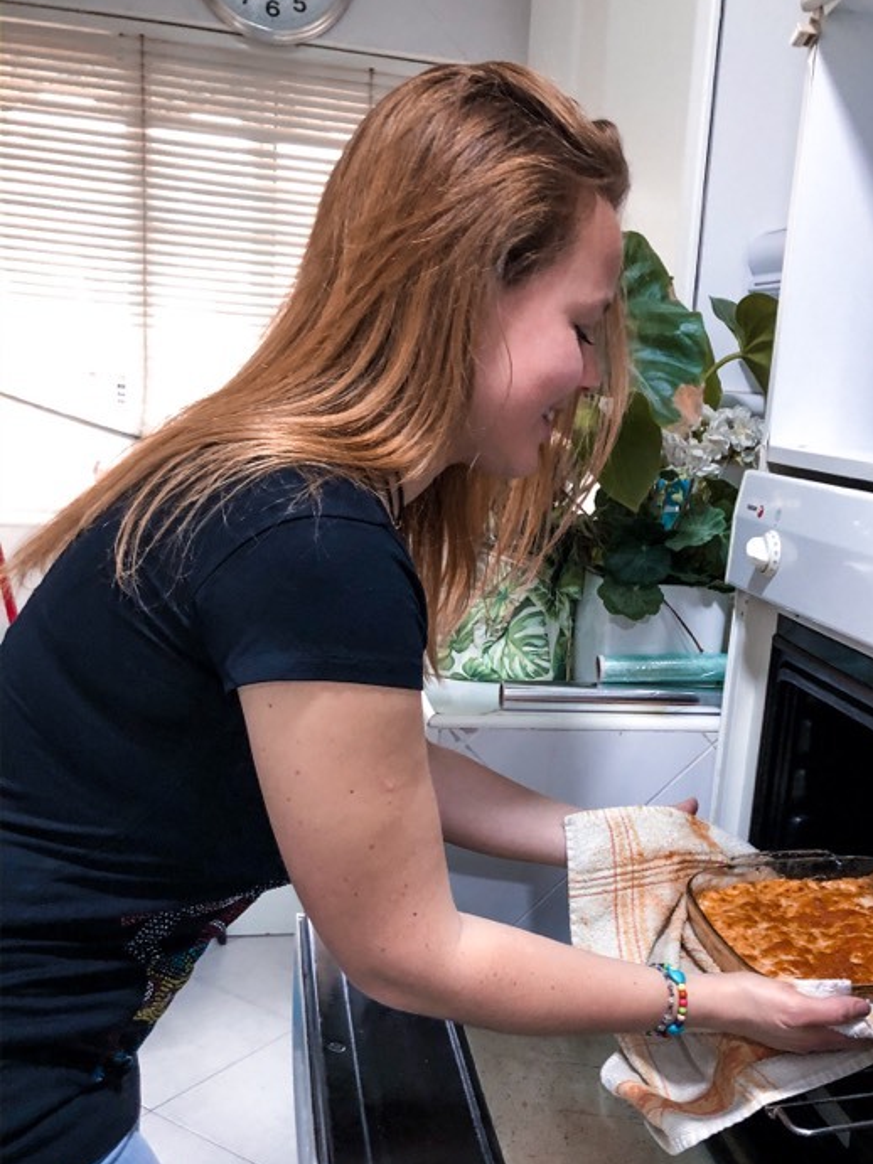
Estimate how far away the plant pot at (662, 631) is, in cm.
154.4
